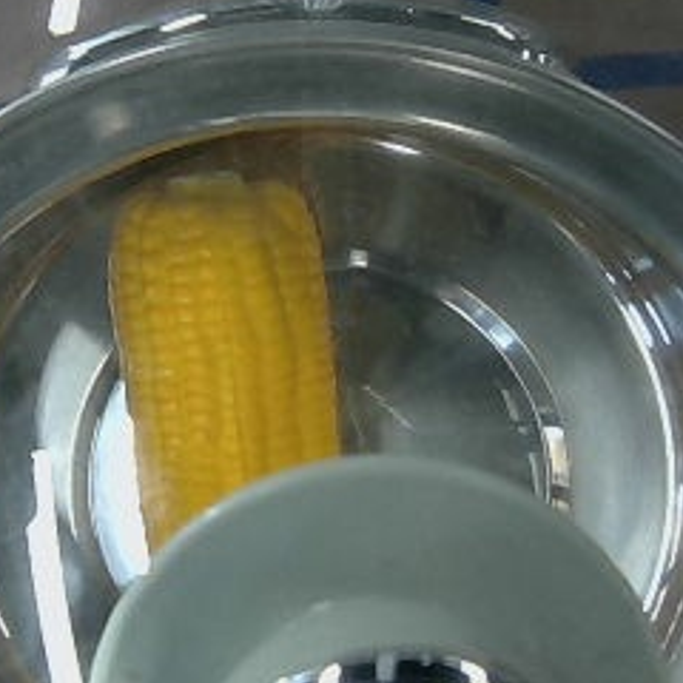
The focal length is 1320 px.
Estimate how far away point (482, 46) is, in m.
0.227
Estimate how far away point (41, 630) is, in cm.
27.6
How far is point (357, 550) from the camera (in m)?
0.153
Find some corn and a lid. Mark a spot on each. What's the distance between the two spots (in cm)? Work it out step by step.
Corn: at (217, 294), depth ≈ 29.2 cm
Lid: at (522, 123), depth ≈ 23.5 cm
Offset in the image plane ≈ 6.5 cm
Depth offset = 29.2 − 23.5 = 5.7 cm
Distance = √(offset in the image plane² + depth offset²) = √(6.5² + 5.7²) = 8.6 cm
